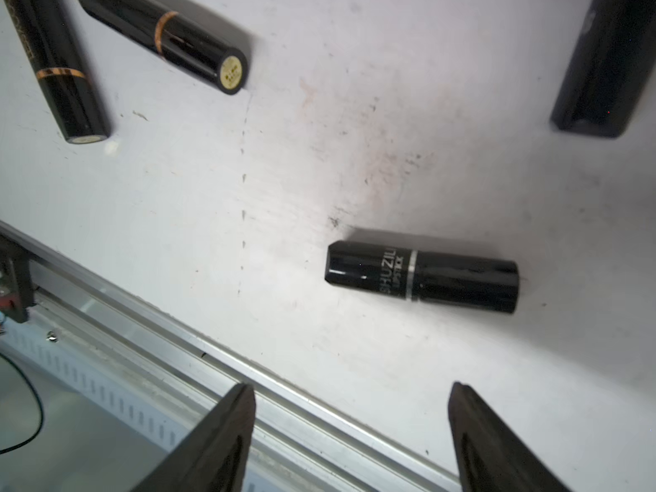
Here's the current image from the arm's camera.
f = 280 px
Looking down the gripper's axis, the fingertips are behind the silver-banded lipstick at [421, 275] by 3.1 cm.
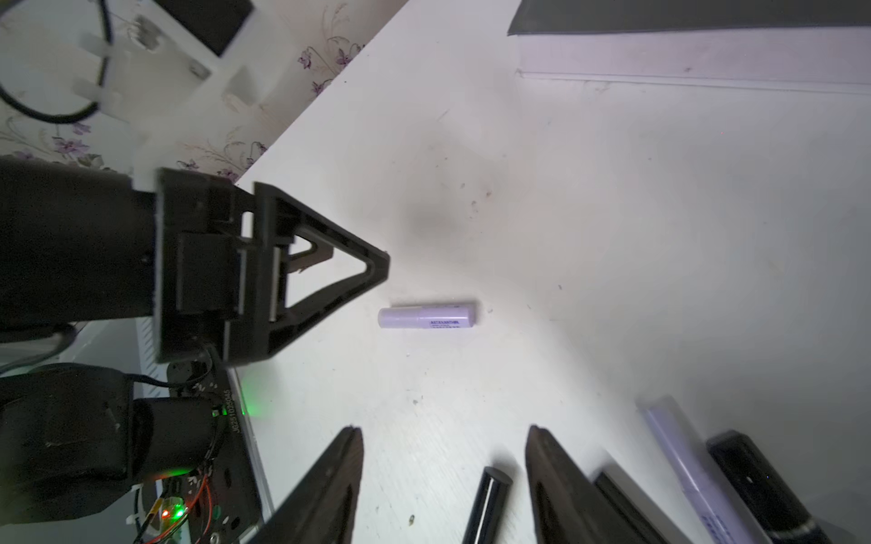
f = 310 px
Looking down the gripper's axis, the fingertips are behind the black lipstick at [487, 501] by 4.8 cm.
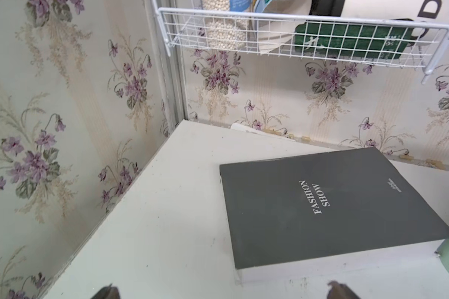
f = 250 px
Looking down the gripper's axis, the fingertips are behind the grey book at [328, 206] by 21.3 cm.
